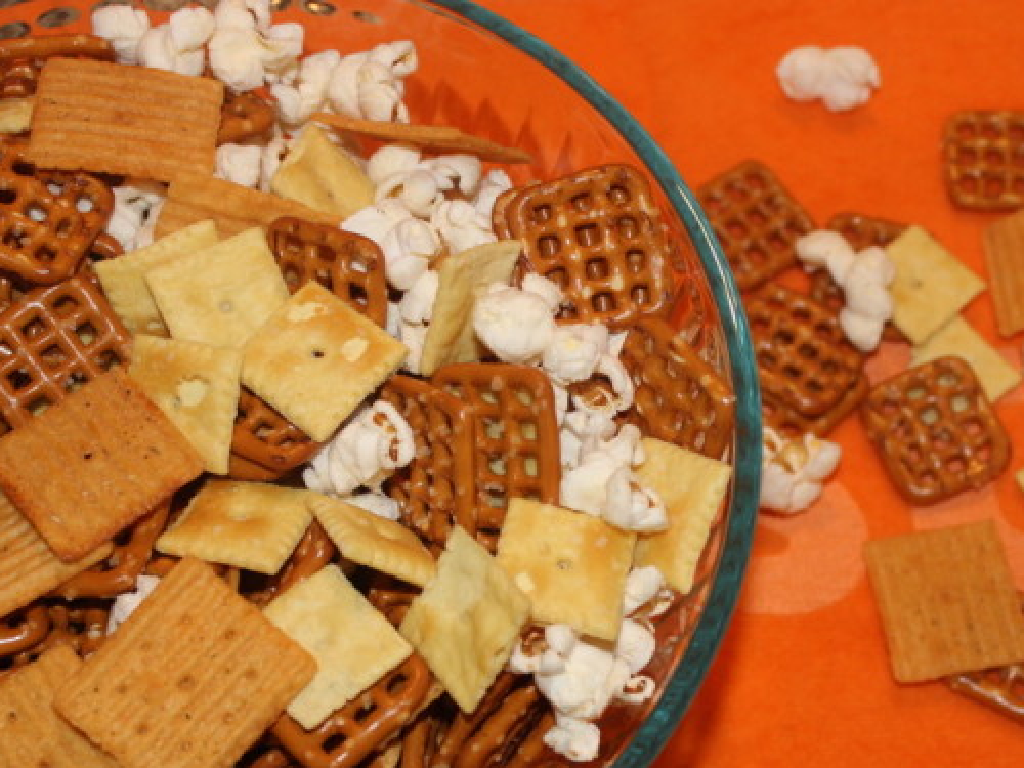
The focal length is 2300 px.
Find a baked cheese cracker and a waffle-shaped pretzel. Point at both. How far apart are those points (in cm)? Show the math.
Baked cheese cracker: at (185, 685), depth ≈ 33.2 cm
Waffle-shaped pretzel: at (15, 209), depth ≈ 35.3 cm
Offset across the image ≈ 7.7 cm
Depth offset = 35.3 - 33.2 = 2.1 cm
Distance = √(offset across the image² + depth offset²) = √(7.7² + 2.1²) = 8.0 cm
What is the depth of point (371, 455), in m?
0.341
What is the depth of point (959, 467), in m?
0.429
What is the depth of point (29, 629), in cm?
34.0
